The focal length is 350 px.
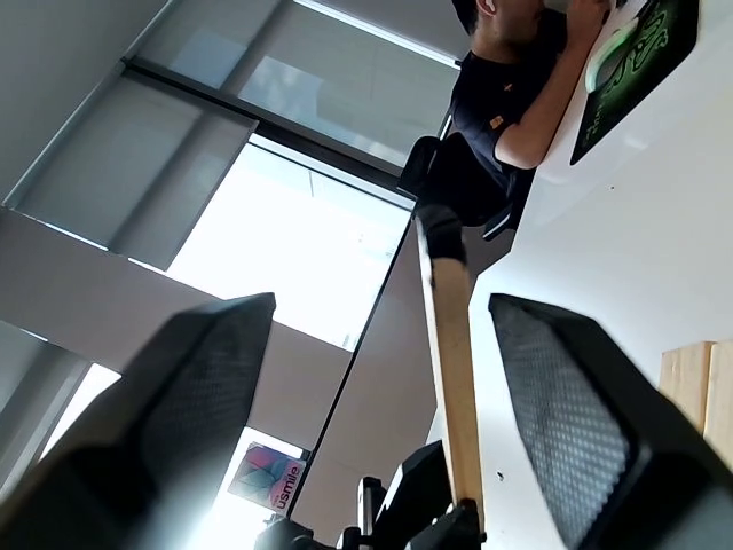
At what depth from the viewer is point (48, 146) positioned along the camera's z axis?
5.373ft

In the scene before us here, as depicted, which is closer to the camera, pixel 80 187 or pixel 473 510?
pixel 473 510

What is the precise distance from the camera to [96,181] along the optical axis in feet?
6.020

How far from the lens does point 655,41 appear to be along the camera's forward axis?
50.2 cm

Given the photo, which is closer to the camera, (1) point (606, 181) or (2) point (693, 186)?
(2) point (693, 186)

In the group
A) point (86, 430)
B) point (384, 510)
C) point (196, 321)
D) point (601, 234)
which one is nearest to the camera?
point (86, 430)

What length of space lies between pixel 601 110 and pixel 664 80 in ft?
0.548

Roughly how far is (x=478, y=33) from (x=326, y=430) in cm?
157.4

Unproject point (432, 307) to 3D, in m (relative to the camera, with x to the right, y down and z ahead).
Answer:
(0.018, 0.005, 0.108)

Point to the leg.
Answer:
[451,344]

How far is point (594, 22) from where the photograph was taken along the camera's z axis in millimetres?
764

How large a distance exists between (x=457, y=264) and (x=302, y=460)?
174.9cm

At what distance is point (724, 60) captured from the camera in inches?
13.37

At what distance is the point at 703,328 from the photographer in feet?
0.834

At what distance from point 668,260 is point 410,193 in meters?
1.395

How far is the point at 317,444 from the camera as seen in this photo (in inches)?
62.98

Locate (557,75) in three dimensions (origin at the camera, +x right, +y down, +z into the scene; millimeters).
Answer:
(422, -495, 799)

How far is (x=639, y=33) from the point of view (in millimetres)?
565
